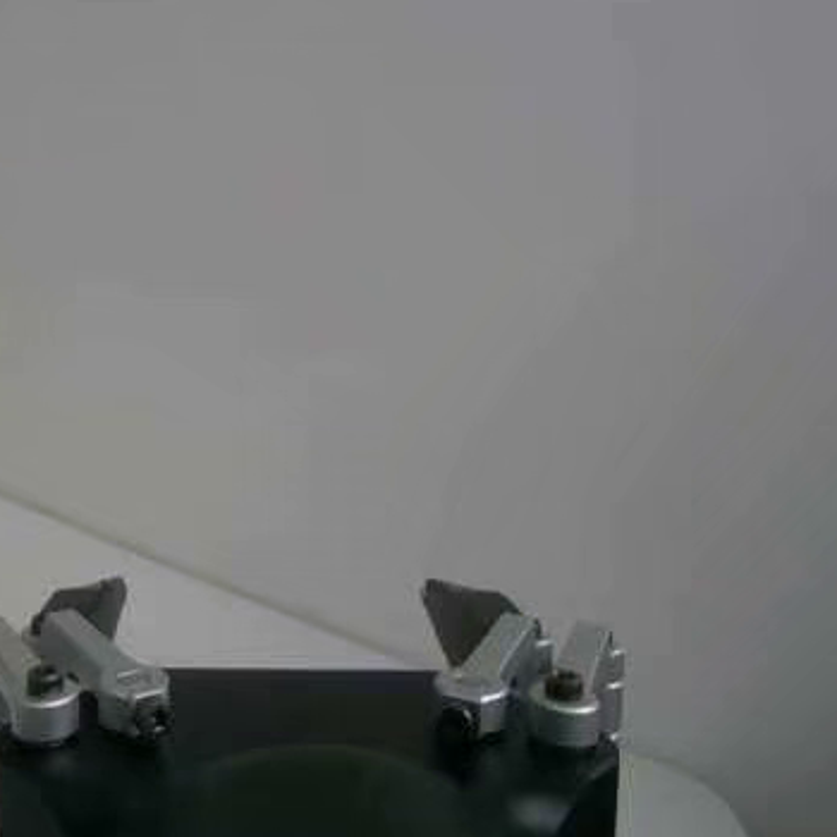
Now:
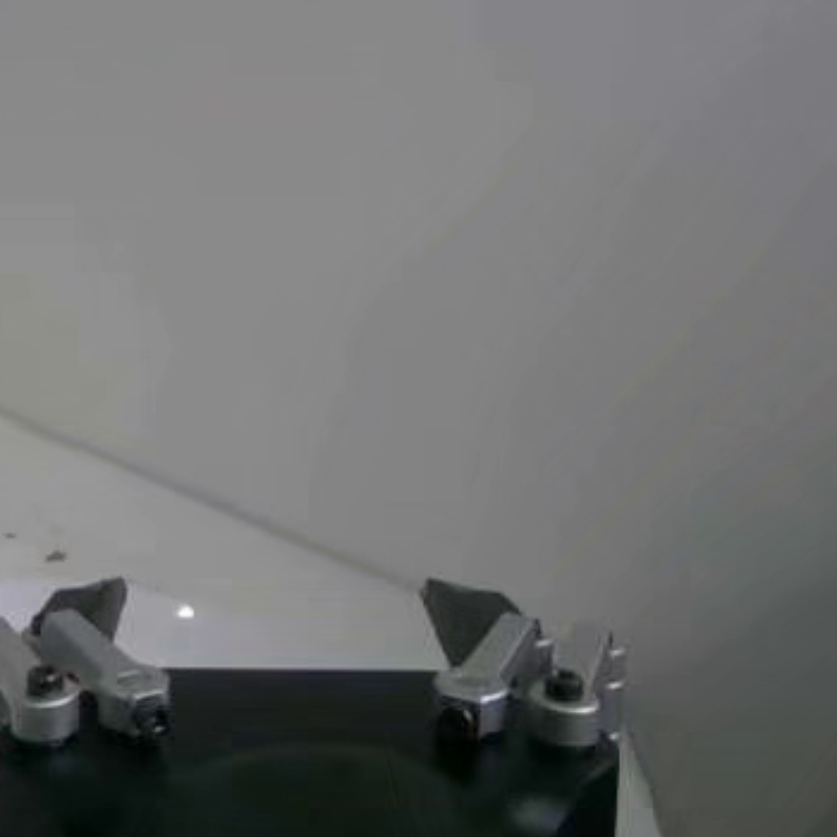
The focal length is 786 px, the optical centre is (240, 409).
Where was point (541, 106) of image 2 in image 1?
[624, 213]
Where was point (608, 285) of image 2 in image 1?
[706, 389]
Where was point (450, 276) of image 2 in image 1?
[538, 383]
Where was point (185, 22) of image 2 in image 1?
[255, 144]
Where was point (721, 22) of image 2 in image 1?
[807, 125]
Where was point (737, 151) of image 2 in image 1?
[835, 251]
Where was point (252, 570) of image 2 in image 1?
hidden
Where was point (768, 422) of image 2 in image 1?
out of view
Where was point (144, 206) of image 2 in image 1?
[221, 322]
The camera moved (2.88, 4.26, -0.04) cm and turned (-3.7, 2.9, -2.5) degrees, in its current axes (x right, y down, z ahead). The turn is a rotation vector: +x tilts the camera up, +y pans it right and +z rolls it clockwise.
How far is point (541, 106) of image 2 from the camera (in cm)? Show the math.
In image 1: (624, 213)
Lens distortion: small
Corrected for the turn = (624, 213) rotated by (3.7, -2.9, 2.5) degrees = (591, 180)
Shift in y = 180 - 106 = 74 px
Pixels from centre = 180 - 409 = -229 px
Depth = (focal length * move down - pixels from centre * move ahead) / shift = (786 * 4.26 - (-229) * (-0.04)) / 74 = (3348.36 - 9.16) / 74 = 3339.2 / 74 = 45.1 cm
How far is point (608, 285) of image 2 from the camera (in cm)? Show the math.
In image 1: (706, 389)
Lens distortion: small
Corrected for the turn = (706, 389) rotated by (3.7, -2.9, 2.5) degrees = (656, 358)
Shift in y = 358 - 285 = 73 px
Pixels from centre = 358 - 409 = -51 px
Depth = (focal length * move down - pixels from centre * move ahead) / shift = (786 * 4.26 - (-51) * (-0.04)) / 73 = (3348.36 - 2.04) / 73 = 3346.32 / 73 = 45.8 cm
